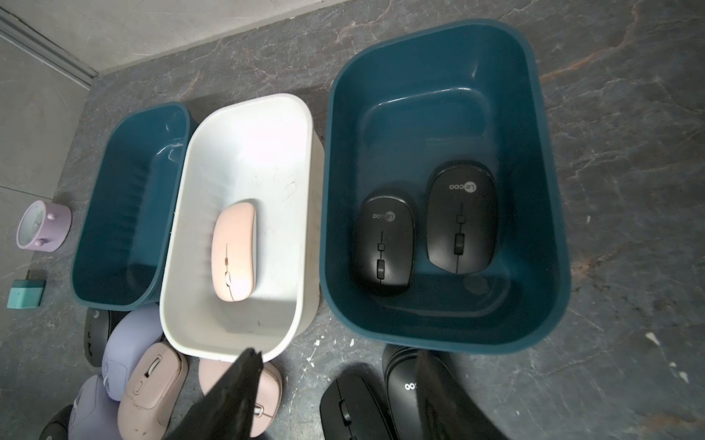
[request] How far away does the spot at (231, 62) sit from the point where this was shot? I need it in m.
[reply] 0.400 m
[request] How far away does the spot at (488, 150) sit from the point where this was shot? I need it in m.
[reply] 0.237 m
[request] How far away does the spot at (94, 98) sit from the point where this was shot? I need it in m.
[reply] 0.527 m
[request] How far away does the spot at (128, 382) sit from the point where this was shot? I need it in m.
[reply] 0.285 m
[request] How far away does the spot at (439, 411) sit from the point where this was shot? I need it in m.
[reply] 0.069 m
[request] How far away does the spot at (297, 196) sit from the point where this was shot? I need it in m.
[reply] 0.296 m
